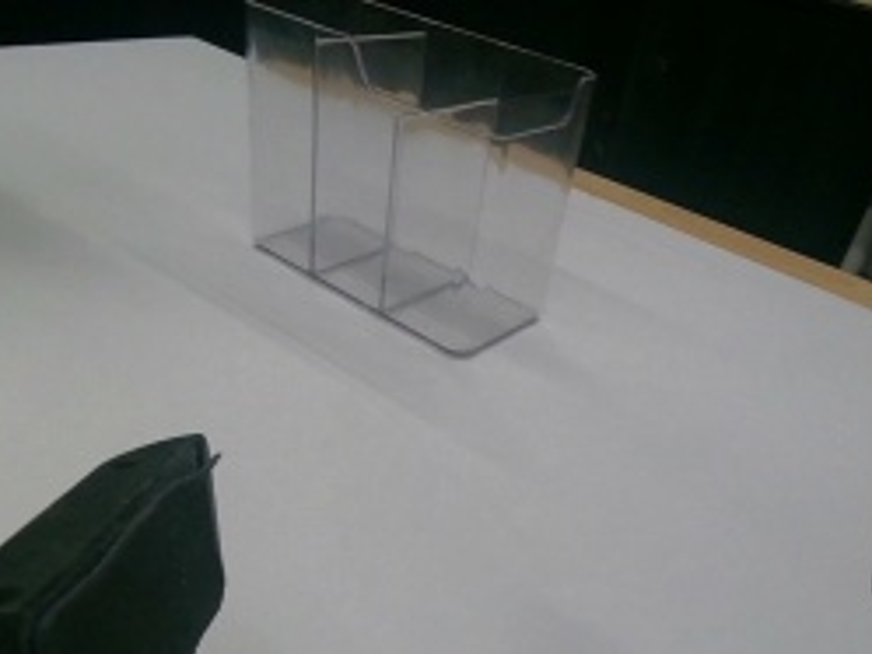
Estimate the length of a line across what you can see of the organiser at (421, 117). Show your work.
Actual size ≈ 13.3 cm
Edges: (253, 138), (562, 215)
Size in pixels = sqrt((562 - 253)^2 + (215 - 138)^2) = 318 px
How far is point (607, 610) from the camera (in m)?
0.208
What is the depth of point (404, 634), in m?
0.191
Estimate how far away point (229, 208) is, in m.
0.377
